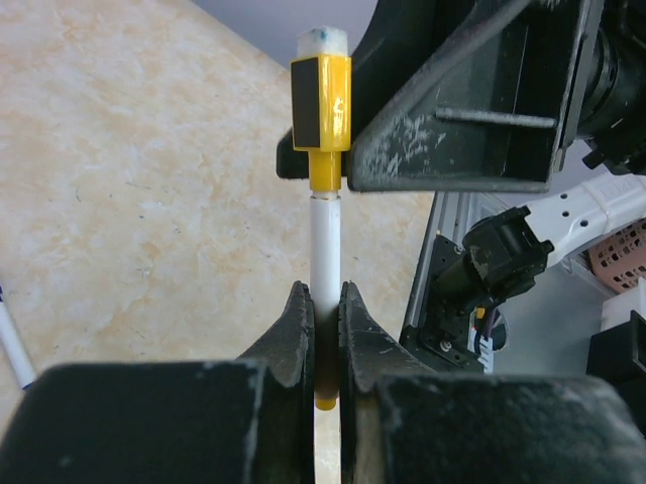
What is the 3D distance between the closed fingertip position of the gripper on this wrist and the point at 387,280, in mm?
360

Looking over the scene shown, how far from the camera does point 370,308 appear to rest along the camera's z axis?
1.519 feet

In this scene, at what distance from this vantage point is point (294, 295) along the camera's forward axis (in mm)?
129

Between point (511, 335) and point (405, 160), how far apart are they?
20.72 inches

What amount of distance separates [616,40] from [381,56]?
0.412 ft

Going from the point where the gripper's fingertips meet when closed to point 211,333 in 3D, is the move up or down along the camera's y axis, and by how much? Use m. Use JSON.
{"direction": "down", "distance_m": 0.063}

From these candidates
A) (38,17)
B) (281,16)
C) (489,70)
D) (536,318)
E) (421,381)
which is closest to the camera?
(421,381)

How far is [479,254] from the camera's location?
445 millimetres

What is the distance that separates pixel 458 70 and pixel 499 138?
0.033 meters

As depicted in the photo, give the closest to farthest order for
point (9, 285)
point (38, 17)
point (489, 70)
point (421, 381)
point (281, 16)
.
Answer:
point (421, 381) → point (489, 70) → point (9, 285) → point (38, 17) → point (281, 16)

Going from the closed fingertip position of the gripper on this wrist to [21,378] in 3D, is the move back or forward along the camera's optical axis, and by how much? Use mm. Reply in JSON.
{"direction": "forward", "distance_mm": 119}

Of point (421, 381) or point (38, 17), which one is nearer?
point (421, 381)

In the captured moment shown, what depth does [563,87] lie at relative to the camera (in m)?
0.129

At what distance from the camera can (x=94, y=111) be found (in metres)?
0.427

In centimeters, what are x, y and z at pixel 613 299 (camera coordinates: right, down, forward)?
(51.8, 10.4, 70.9)

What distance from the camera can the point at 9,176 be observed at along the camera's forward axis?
0.345 meters

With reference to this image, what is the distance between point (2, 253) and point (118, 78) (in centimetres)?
26.2

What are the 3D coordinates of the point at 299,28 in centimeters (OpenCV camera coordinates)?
(-4.9, -35.9, 65.7)

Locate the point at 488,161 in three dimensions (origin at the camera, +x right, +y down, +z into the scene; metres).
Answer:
(0.056, -0.028, 0.137)

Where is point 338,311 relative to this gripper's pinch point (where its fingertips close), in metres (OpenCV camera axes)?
(0.002, 0.001, -0.031)

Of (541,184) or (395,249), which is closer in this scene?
(541,184)

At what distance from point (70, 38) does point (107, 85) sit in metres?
0.081

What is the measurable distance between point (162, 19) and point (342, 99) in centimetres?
61.0

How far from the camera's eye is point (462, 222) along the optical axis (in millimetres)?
658

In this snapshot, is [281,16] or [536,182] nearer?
[536,182]

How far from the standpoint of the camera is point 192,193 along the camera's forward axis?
0.430 m

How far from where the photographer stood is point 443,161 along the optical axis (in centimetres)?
12.3
